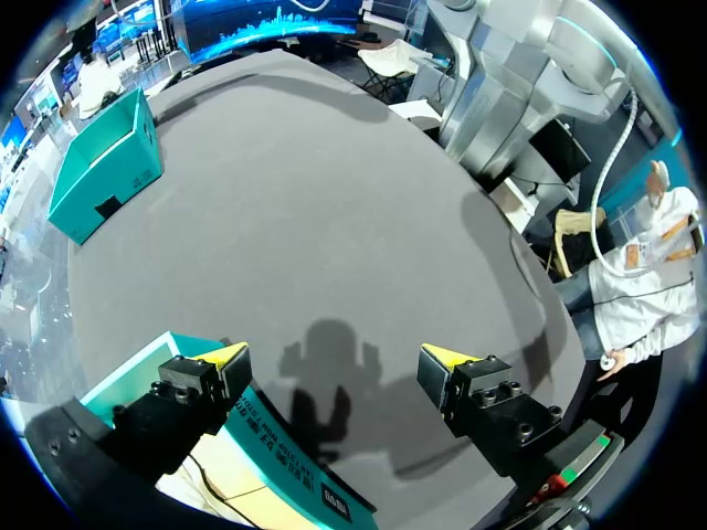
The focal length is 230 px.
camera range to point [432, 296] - 14.1 in.
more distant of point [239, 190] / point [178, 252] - Point [239, 190].
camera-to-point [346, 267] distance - 14.0 in.
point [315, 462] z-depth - 9.5 in.
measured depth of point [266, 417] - 9.2 in.
